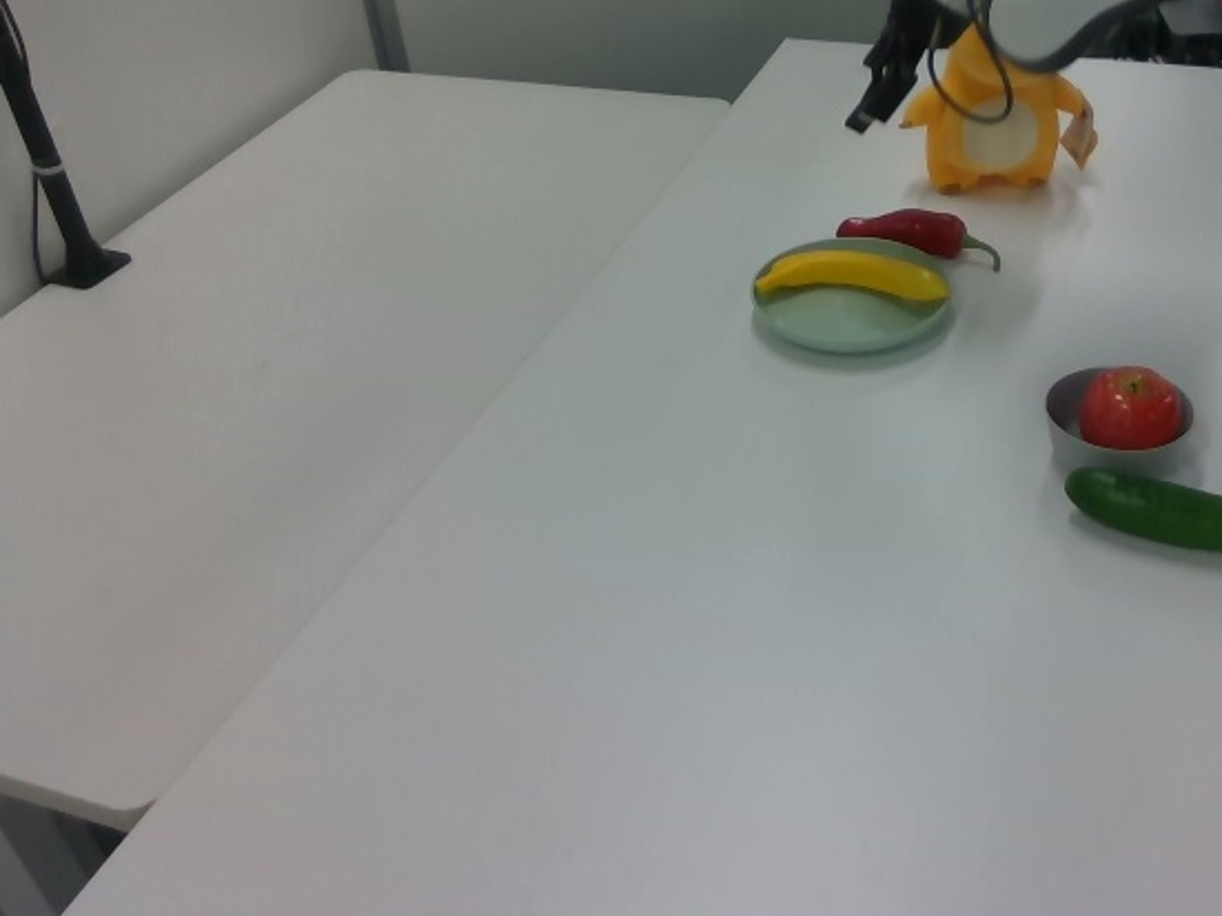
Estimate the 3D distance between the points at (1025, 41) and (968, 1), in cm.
14.2
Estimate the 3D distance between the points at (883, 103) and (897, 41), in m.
0.06
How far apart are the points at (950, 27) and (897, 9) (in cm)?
5.3
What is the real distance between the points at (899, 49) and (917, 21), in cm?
3.6
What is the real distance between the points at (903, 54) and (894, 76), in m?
0.03
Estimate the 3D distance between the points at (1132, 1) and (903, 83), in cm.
27.0
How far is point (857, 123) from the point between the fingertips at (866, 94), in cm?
5.8
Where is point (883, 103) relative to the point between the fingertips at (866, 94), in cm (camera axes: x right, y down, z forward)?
0.8, 2.5, -7.3
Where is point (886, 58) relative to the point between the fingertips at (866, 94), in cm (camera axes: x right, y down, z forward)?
0.9, -1.5, -8.1
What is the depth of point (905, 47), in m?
1.25
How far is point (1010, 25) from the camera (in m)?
1.06
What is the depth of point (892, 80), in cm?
124.7
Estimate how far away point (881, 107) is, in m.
1.28
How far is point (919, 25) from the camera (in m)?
1.23
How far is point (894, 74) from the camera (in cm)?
124.1
